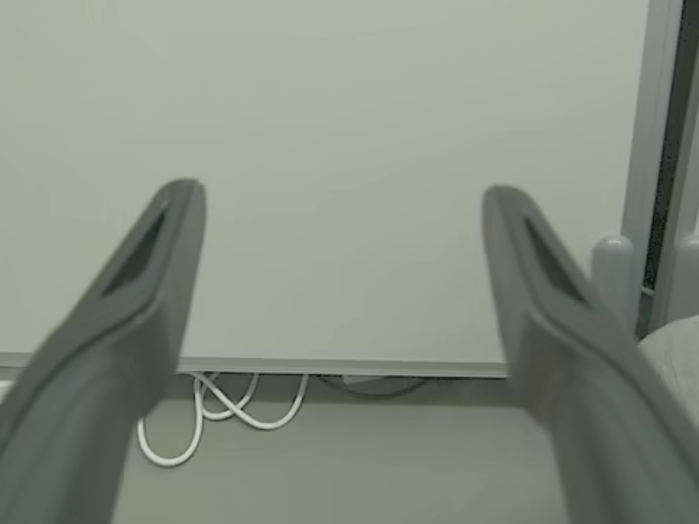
The real-world distance between the spot at (77,495) and the spot at (31,276) is approximately 0.808m.
Looking through the camera, the spot at (301,344) is about 0.824m away.
The spot at (428,458) and the spot at (77,495) differ in depth, and the closer of them is the spot at (77,495).
Given the spot at (51,16) and the spot at (31,276), the farther one from the lens is the spot at (31,276).
The z-distance from the camera to the spot at (490,147) is 0.686m.
